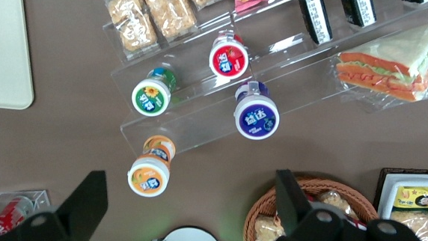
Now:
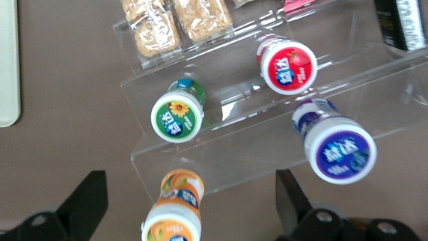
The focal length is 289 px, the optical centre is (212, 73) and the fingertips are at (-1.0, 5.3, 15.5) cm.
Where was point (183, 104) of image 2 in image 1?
[154, 88]
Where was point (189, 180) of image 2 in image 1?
[162, 143]
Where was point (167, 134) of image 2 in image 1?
[145, 110]
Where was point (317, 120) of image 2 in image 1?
[243, 97]
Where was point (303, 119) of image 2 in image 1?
[239, 96]
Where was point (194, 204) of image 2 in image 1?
[164, 158]
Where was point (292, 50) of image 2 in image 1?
[229, 47]
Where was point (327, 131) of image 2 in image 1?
[246, 105]
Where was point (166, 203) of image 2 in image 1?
[144, 157]
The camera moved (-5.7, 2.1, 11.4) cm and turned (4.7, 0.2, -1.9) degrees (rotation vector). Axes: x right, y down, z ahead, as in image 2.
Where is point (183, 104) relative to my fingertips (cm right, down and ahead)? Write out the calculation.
In image 1: (154, 88)
Lens distortion: small
Corrected for the turn = (154, 88) rotated by (-4.7, -0.2, 1.9) degrees = (152, 110)
Disparity in x = 152 - 183 = -31 px
Pixels from centre = 152 - 212 = -60 px
Depth = (focal length * move right - pixels from centre * move ahead) / disparity = (289 * (-5.7) - (-60) * 11.4) / (-31) = (-1647.3 - (-684)) / (-31) = -963.3 / (-31) = 31.1 cm
Right of the camera = (x - centre x) * depth / focal length = (183 - 212) * 31.1 / 289 = -3.1 cm
Down from the camera = (y - centre y) * depth / focal length = (104 - 73) * 31.1 / 289 = 3.3 cm
Offset = (right, down, depth) - fingertips = (-3.1, 3.3, 31.1) - (-1.0, 5.3, 15.5) = (-2.1, -2.0, 15.6) cm
Would closing now pinch that exact spot? no
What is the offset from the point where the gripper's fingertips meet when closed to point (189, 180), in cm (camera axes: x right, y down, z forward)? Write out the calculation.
In image 1: (162, 143)
Lens distortion: small
Corrected for the turn = (162, 143) rotated by (-4.7, -0.2, 1.9) degrees = (157, 167)
Disparity in x = 157 - 189 = -32 px
Pixels from centre = 157 - 212 = -55 px
Depth = (focal length * move right - pixels from centre * move ahead) / disparity = (289 * (-5.7) - (-55) * 11.4) / (-32) = (-1647.3 - (-627)) / (-32) = -1020.3 / (-32) = 31.9 cm
Right of the camera = (x - centre x) * depth / focal length = (189 - 212) * 31.9 / 289 = -2.5 cm
Down from the camera = (y - centre y) * depth / focal length = (180 - 73) * 31.9 / 289 = 11.8 cm
Offset = (right, down, depth) - fingertips = (-2.5, 11.8, 31.9) - (-1.0, 5.3, 15.5) = (-1.5, 6.5, 16.4) cm
Would closing now pinch that exact spot? no
